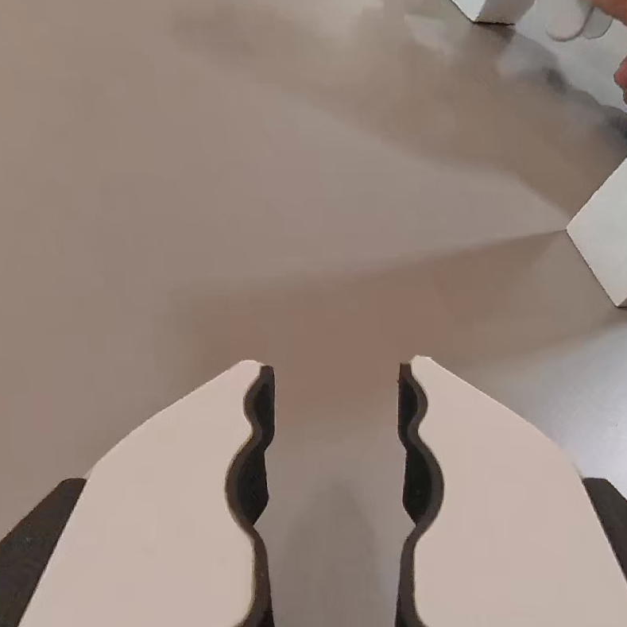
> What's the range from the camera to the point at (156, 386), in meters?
0.185 m
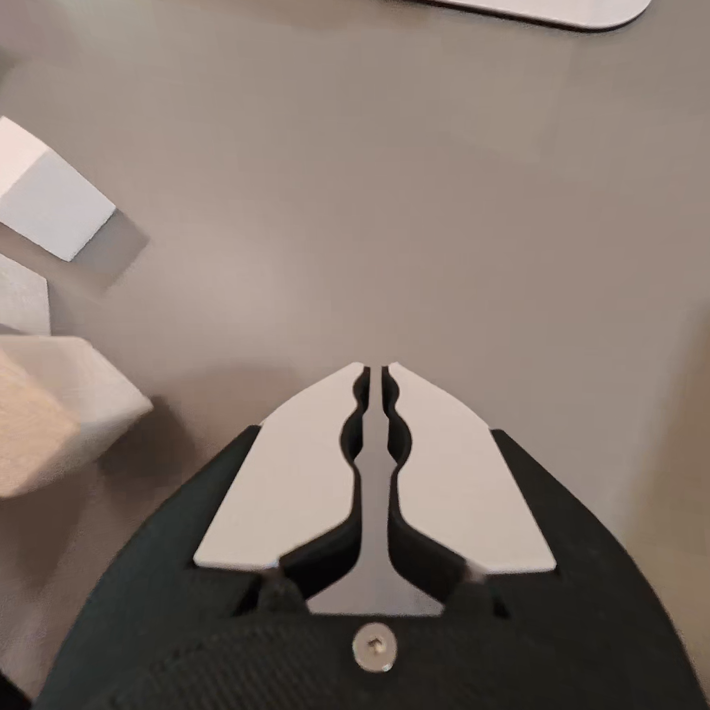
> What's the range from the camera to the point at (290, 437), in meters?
0.092 m
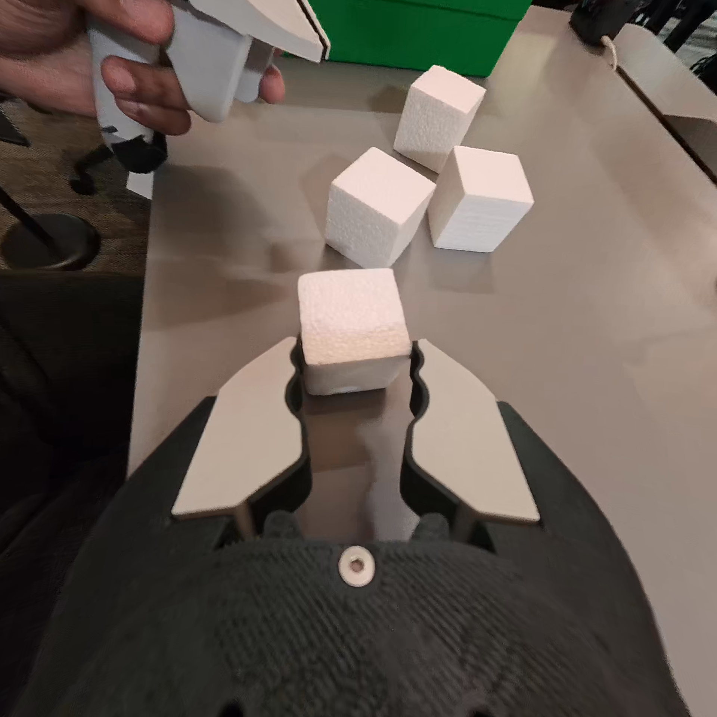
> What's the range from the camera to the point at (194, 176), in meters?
0.221 m
